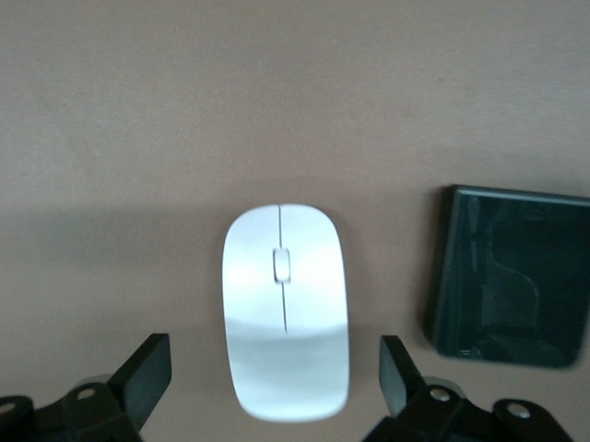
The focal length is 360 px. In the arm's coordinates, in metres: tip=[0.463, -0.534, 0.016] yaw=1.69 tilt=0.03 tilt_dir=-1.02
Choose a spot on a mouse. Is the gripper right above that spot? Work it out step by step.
Mouse: pixel (286, 312)
Where the gripper would land: (275, 359)
Error right in the image ~ 0.006 m
Error up in the image ~ 0.024 m
Image right, in the arm's axes = (cos(yaw), sin(yaw)) = (cos(1.69), sin(1.69)) = (-0.119, 0.993)
Image up, in the arm's axes = (-sin(yaw), cos(yaw)) = (-0.993, -0.119)
Move = error right * image right + error up * image up = 0.006 * (-0.119, 0.993) + 0.024 * (-0.993, -0.119) = (-0.025, 0.003) m
Goal = tip + move = (0.463, -0.534) + (-0.025, 0.003) = (0.438, -0.531) m
Distance to move = sqrt((-0.025)**2 + 0.003**2) = 0.025 m
Lined up (within 0.02 m)? 0.025 >= 0.02, so no
